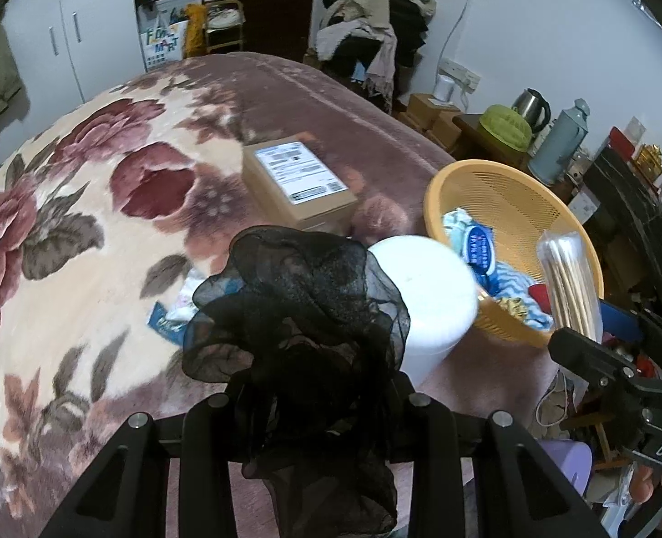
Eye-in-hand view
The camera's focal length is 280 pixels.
**Question:** Compute the depth of point (558, 296) in camera coordinates. (Unit: centimeters)
**Answer:** The camera is 10.0 cm from point (558, 296).

**Question:** Is the gap between the camera and point (139, 122) smaller than 91 cm? (Y/N)
**Answer:** Y

**Question:** Need depth of point (300, 504) from the camera. (Unit: centimeters)
**Answer:** Its depth is about 6.6 cm.

**Question:** Which is the far one, point (96, 338) or point (536, 154)?
**Answer:** Point (536, 154) is the farther one.

**Question:** Tell me how far into the scene point (493, 337) sits, measured from the camera. (Unit: centimeters)
**Answer:** The camera is 30.7 cm from point (493, 337).

**Question:** Would you say point (263, 191) sits under 70 cm away from the camera? (Y/N)
**Answer:** Y

**Question:** What's the as-the-crow-flies distance from point (536, 154) to point (263, 191)? (Unit: centimeters)
**Answer:** The distance is about 99.2 cm.

**Question:** Report the point-to-point distance between point (300, 504) and point (96, 338). (Unit: centimeters)
**Answer:** approx 34.9 cm

